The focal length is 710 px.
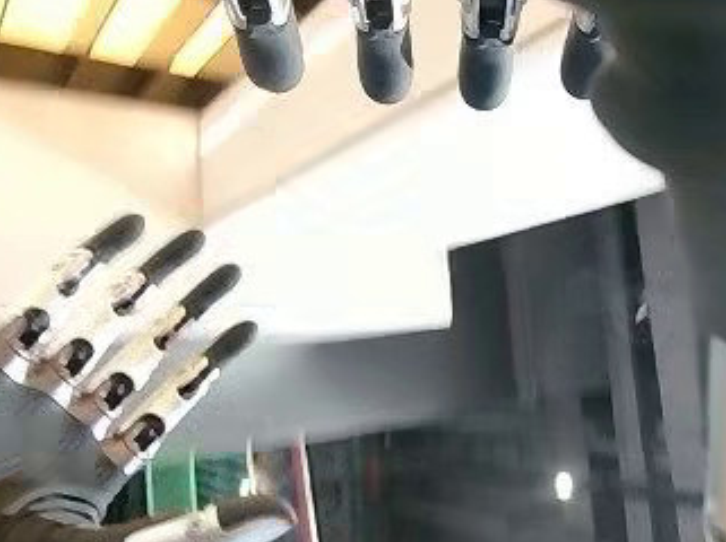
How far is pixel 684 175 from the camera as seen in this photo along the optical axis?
6.3cm

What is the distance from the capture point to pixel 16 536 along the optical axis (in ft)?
0.88

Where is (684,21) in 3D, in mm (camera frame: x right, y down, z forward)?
(26, -20, 54)

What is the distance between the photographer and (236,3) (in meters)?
0.15

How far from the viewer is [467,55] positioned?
0.17 m

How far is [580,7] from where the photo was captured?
0.215ft

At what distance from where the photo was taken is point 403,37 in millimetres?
169

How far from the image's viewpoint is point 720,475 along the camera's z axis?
8.1 cm

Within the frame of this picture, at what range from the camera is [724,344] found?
0.07 m

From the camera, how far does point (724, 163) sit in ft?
0.19
